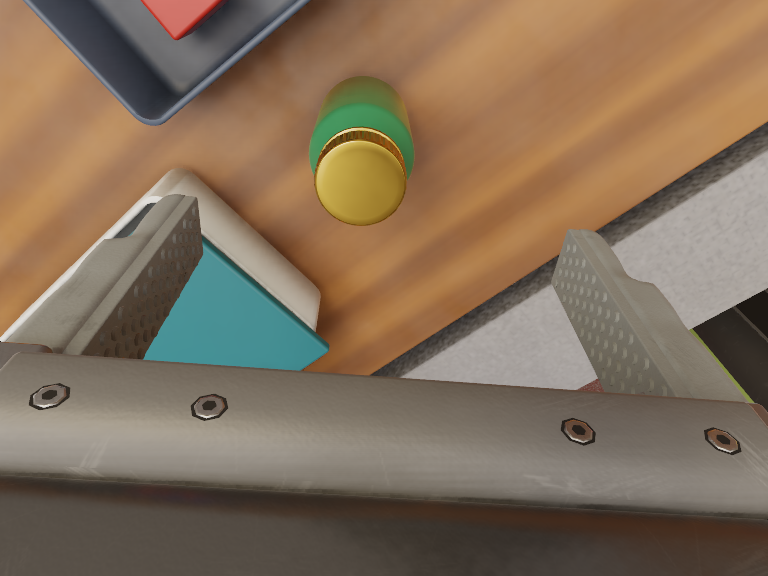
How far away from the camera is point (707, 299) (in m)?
0.36

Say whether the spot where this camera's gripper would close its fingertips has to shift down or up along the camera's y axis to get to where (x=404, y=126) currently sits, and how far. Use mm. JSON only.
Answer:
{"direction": "up", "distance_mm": 56}

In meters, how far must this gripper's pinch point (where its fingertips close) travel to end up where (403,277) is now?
0.18

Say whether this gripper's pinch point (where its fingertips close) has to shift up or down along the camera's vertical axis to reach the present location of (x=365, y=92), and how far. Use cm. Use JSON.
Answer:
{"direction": "up", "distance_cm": 7.5}

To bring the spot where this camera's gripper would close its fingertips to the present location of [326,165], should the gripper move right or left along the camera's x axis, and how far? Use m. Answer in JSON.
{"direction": "left", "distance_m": 0.022}

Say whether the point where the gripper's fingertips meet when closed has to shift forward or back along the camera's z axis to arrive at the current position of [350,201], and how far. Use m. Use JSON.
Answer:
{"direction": "forward", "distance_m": 0.051}

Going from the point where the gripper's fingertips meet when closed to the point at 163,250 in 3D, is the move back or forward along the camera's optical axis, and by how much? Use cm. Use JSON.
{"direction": "back", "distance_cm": 3.3}

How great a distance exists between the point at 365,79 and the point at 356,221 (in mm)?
89

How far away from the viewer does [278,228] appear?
12.68 inches

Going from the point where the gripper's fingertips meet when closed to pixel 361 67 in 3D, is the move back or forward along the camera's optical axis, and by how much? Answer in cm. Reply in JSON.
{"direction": "forward", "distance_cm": 10.9}

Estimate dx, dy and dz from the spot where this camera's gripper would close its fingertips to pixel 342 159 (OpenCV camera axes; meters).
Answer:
(-0.016, -0.035, 0.042)

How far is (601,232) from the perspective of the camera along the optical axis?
0.36 meters

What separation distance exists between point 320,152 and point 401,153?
0.03 meters

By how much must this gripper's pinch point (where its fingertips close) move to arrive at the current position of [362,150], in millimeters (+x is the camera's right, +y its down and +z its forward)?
(-8, -39, 40)

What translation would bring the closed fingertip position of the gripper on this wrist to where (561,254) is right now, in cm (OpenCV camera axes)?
(5.6, 0.4, 0.1)

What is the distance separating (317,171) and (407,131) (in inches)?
1.93

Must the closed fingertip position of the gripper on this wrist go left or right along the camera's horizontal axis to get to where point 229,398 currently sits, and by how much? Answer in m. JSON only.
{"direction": "left", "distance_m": 0.021}

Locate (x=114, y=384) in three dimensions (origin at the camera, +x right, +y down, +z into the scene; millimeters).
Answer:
(-37, 13, 72)

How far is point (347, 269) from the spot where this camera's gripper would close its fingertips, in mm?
177

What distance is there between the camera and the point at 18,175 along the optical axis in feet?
0.99
